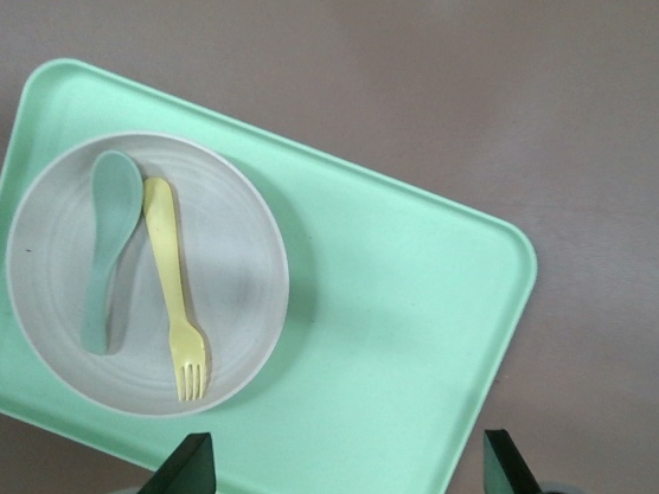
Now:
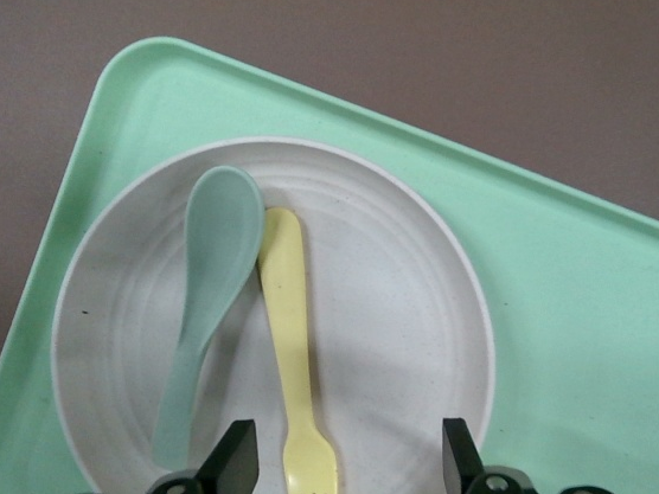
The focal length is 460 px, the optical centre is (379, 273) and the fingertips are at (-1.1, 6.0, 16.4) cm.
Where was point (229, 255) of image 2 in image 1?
[122, 209]
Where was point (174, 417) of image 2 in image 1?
[94, 318]
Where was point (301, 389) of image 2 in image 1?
[176, 296]
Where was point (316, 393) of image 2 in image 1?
[188, 299]
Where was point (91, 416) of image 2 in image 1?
[38, 317]
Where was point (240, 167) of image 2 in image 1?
[124, 151]
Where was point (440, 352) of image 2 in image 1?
[266, 270]
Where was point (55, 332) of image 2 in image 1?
[8, 265]
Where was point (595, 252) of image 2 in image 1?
[367, 202]
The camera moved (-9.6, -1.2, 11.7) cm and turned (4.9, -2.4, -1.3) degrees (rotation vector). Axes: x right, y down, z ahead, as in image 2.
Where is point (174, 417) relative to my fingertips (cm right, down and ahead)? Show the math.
In image 1: (94, 318)
Lens distortion: small
With the camera's turn undone = (94, 318) rotated by (-4.9, 2.4, 1.3) degrees = (116, 350)
Disparity in y = 350 - 417 = -67 px
Pixels from centre = 350 - 273 = 77 px
Depth = (focal length × move down - pixels from centre × move ahead) / disparity = (460 × (-1.2) - 77 × 11.7) / (-67) = (-552 - 900.9) / (-67) = -1452.9 / (-67) = 21.7 cm
Right of the camera = (x - centre x) × depth / focal length = (174 - 379) × 21.7 / 460 = -9.7 cm
Down from the camera = (y - centre y) × depth / focal length = (417 - 273) × 21.7 / 460 = 6.8 cm
Offset = (right, down, depth) - fingertips = (-9.7, 6.8, 21.7) - (-1.1, 6.0, 16.4) = (-8.6, 0.8, 5.3) cm
Would closing now pinch that exact spot? no
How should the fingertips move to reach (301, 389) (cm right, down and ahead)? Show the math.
In image 1: (176, 296)
Lens distortion: small
With the camera's turn undone = (176, 296) rotated by (-4.9, 2.4, 1.3) degrees = (196, 331)
Disparity in x = 196 - 301 = -105 px
Pixels from centre = 196 - 379 = -183 px
Depth = (focal length × move right - pixels from centre × move ahead) / disparity = (460 × (-9.6) - (-183) × 11.7) / (-105) = (-4416 - (-2141.1)) / (-105) = -2274.9 / (-105) = 21.7 cm
Right of the camera = (x - centre x) × depth / focal length = (301 - 379) × 21.7 / 460 = -3.7 cm
Down from the camera = (y - centre y) × depth / focal length = (389 - 273) × 21.7 / 460 = 5.5 cm
Offset = (right, down, depth) - fingertips = (-3.7, 5.5, 21.7) - (-1.1, 6.0, 16.4) = (-2.6, -0.5, 5.3) cm
Would closing now pinch that exact spot? no
